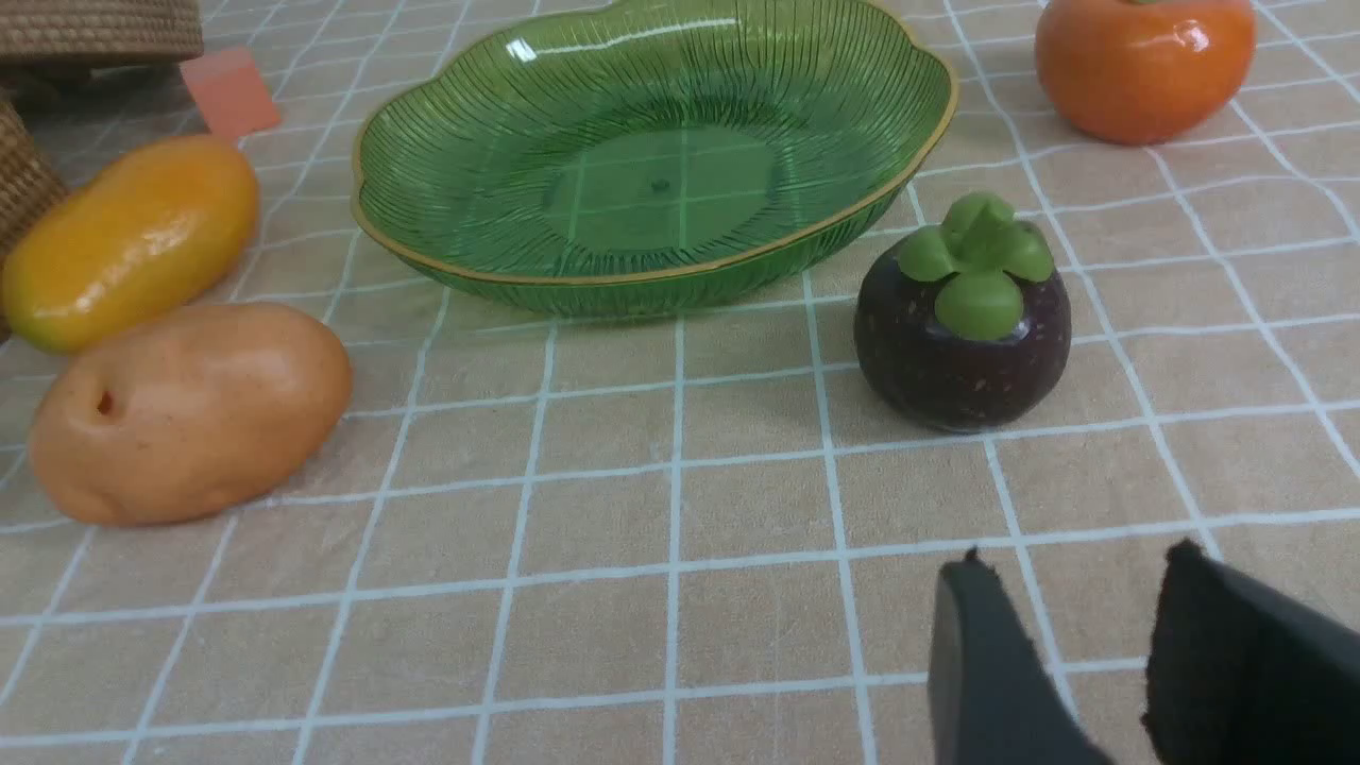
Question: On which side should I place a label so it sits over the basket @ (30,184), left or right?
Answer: left

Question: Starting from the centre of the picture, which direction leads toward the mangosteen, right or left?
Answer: right

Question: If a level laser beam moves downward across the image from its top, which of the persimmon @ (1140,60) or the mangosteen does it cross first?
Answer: the persimmon

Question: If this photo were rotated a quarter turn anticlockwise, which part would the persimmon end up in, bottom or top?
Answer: top

